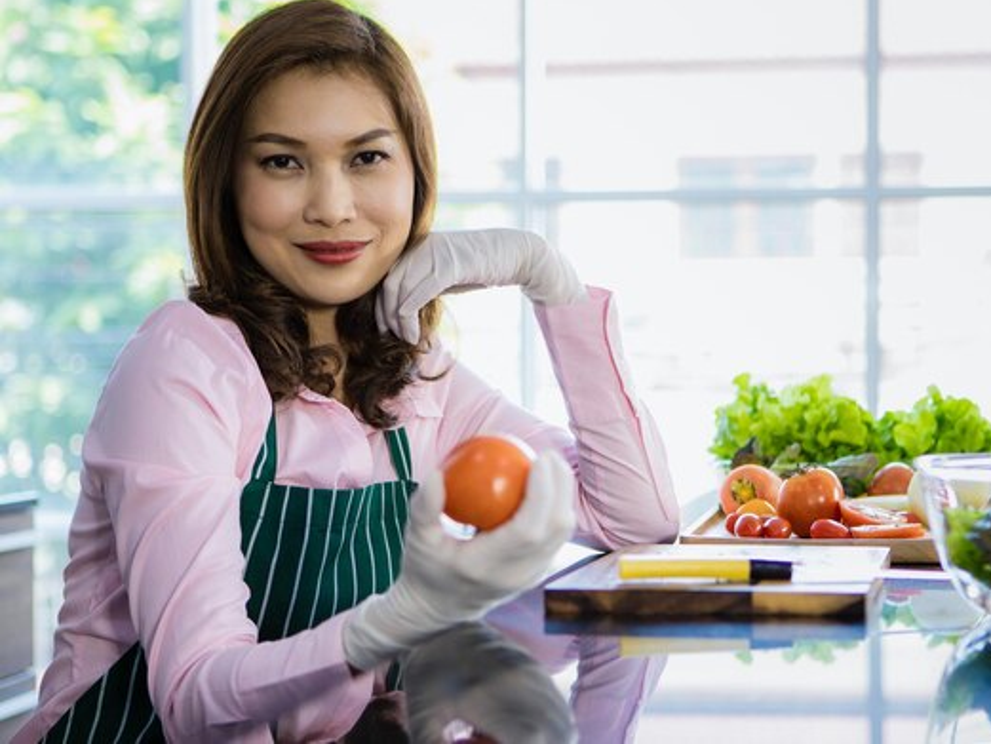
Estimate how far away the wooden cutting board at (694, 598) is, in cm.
150.9
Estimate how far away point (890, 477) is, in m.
2.348
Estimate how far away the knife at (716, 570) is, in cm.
155.7
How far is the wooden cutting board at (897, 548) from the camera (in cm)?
193.8
